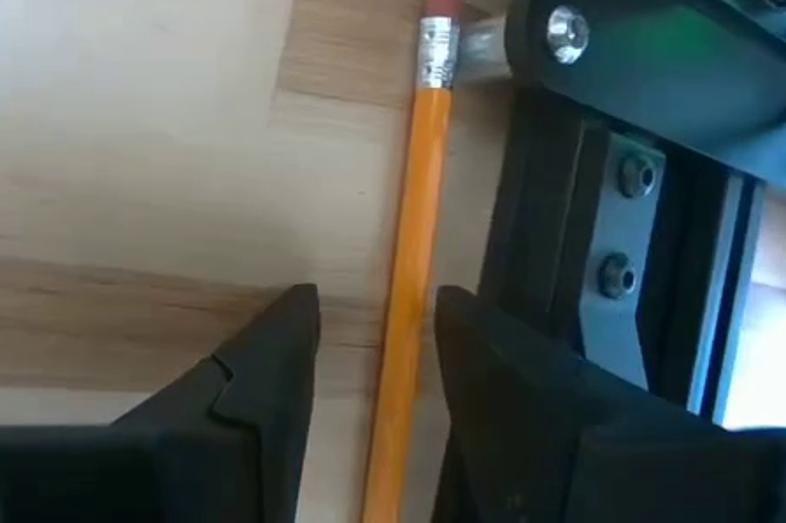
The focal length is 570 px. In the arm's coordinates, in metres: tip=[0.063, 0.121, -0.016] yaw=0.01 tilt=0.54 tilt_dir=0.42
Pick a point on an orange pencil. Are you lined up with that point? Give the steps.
Orange pencil: pixel (425, 155)
Spot straight below the gripper: (361, 302)
Error right in the picture ≈ 0.012 m
Error up in the picture ≈ 0.029 m
Picture right, in the arm's axes = (cos(yaw), sin(yaw)) = (cos(0.01), sin(0.01)) = (1.000, 0.010)
Picture up, in the arm's axes = (-sin(yaw), cos(yaw)) = (-0.010, 1.000)
Move = error right × picture right + error up × picture up = 0.012 × (1.000, 0.010) + 0.029 × (-0.010, 1.000) = (0.012, 0.029) m
Goal = tip + move = (0.063, 0.121) + (0.012, 0.029) = (0.075, 0.150) m
Distance to move = √(0.012² + 0.029²) = 0.031 m
Lined up (within 0.02 m)? 0.031 ≥ 0.02, so no
